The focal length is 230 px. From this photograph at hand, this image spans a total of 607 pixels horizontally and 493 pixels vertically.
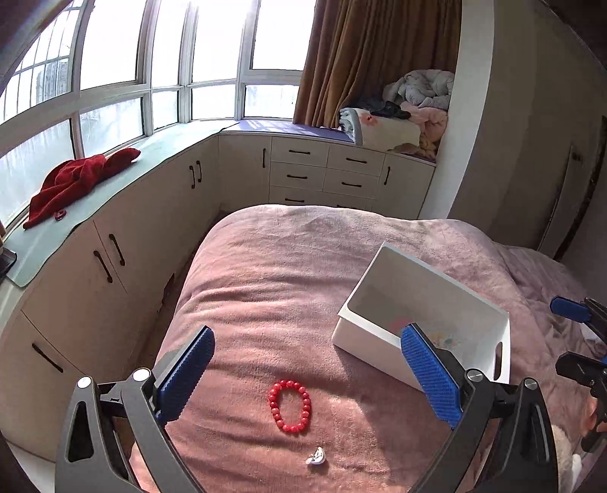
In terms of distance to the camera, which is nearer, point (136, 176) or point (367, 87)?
point (136, 176)

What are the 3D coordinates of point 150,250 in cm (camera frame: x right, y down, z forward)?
(-64.2, -4.6, 80.8)

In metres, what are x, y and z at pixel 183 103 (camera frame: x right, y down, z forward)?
(-1.123, -1.449, 1.540)

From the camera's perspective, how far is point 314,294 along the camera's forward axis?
414 mm

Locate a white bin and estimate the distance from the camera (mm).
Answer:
(379, 281), 426 mm

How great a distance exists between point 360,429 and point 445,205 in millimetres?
1358

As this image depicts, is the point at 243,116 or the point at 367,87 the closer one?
the point at 367,87

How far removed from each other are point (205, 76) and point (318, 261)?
84.12 inches

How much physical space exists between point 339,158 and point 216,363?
4.443ft

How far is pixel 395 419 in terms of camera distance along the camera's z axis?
0.265 m

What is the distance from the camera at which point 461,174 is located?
1030 millimetres

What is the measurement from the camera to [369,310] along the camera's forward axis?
1.318ft

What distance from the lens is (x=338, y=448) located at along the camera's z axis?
23.6 cm

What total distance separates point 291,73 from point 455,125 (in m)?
1.305

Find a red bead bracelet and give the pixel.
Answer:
(290, 407)

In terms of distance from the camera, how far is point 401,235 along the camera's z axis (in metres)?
0.565

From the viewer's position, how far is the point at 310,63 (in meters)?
1.278

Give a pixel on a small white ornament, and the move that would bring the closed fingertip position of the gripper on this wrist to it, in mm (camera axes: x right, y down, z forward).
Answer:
(315, 457), offset (12, 215, 90)

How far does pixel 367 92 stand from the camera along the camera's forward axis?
4.668ft

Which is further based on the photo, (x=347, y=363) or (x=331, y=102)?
(x=331, y=102)
